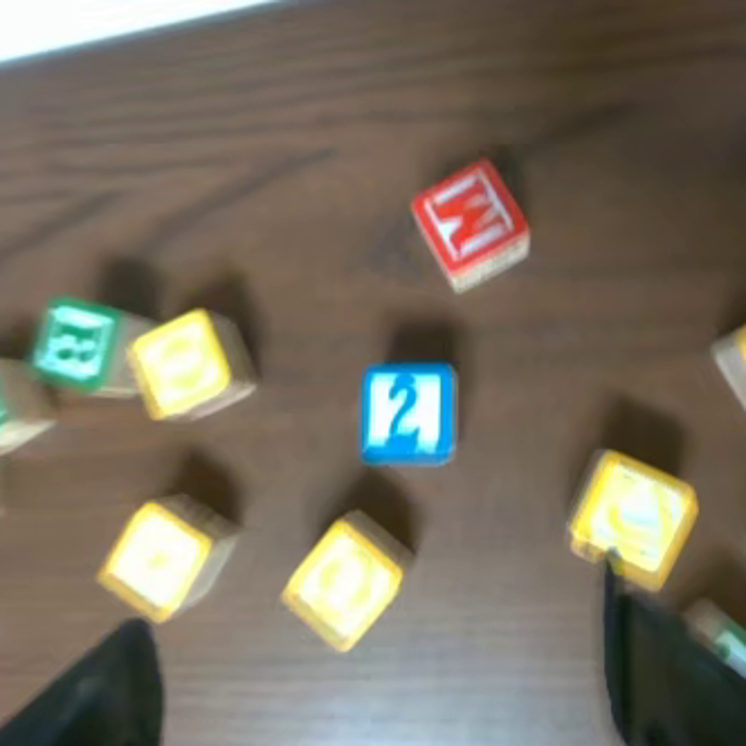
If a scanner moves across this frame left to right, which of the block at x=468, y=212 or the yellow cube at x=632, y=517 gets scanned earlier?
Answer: The block
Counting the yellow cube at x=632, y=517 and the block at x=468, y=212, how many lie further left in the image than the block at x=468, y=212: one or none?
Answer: None
